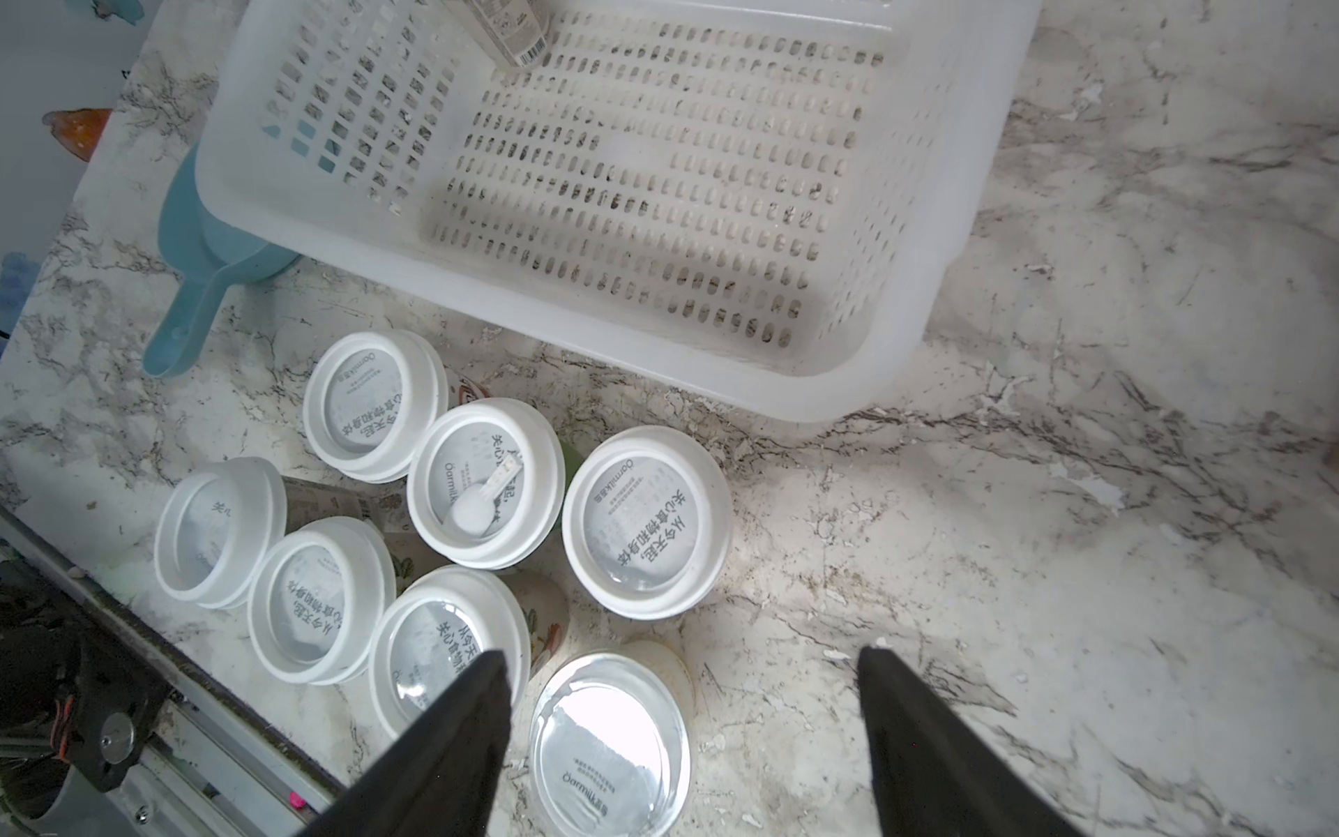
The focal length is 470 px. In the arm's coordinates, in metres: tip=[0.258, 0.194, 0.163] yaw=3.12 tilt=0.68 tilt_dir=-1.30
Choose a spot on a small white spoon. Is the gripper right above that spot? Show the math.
Small white spoon: pixel (476, 503)
Going straight down, the gripper lands at: (741, 577)
Error right in the image ≈ -0.111 m
Error up in the image ≈ 0.034 m
Image right, in the arm's axes = (cos(yaw), sin(yaw)) = (cos(3.12), sin(3.12)) = (-1.000, 0.022)
Image up, in the arm's axes = (-sin(yaw), cos(yaw)) = (-0.022, -1.000)
Move = error right · image right + error up · image up = -0.111 · (-1.000, 0.022) + 0.034 · (-0.022, -1.000) = (0.110, -0.036) m
Goal = tip + move = (0.258, 0.194) + (0.110, -0.036) = (0.368, 0.158) m
Length of the move = √(0.110² + (-0.036)²) = 0.116 m
Lined up (within 0.02 m)? 0.116 ≥ 0.02, so no
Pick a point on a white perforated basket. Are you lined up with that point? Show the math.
White perforated basket: pixel (699, 204)
Going straight down, the gripper lands at: (741, 577)
Error right in the image ≈ -0.020 m
Error up in the image ≈ 0.197 m
Image right, in the arm's axes = (cos(yaw), sin(yaw)) = (cos(3.12), sin(3.12)) = (-1.000, 0.022)
Image up, in the arm's axes = (-sin(yaw), cos(yaw)) = (-0.022, -1.000)
Move = error right · image right + error up · image up = -0.020 · (-1.000, 0.022) + 0.197 · (-0.022, -1.000) = (0.016, -0.197) m
Goal = tip + move = (0.258, 0.194) + (0.016, -0.197) = (0.274, -0.003) m
Length of the move = √(0.016² + (-0.197)²) = 0.198 m
Lined up (within 0.02 m)? 0.198 ≥ 0.02, so no
